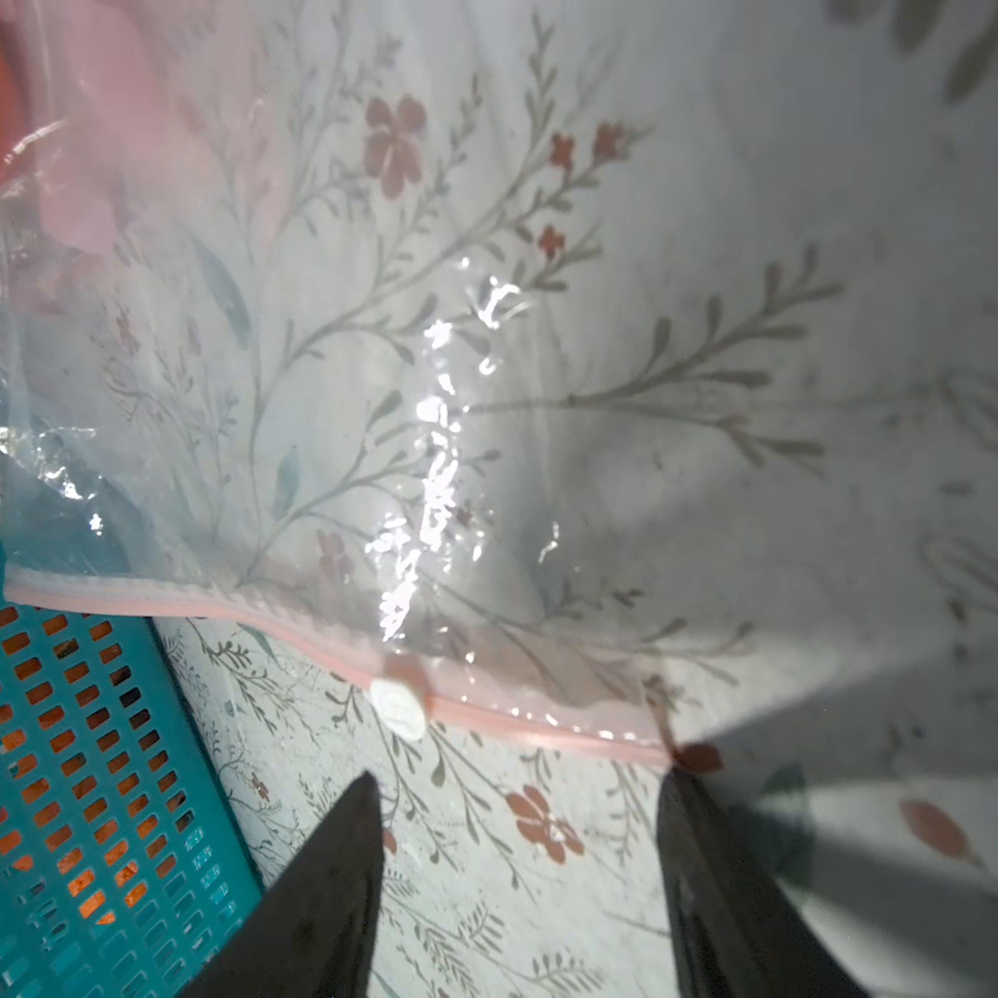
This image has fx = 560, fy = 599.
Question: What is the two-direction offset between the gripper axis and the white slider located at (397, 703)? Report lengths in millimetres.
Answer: 36 millimetres left, then 24 millimetres down

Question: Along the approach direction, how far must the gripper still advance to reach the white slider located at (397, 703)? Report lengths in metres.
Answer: roughly 0.045 metres

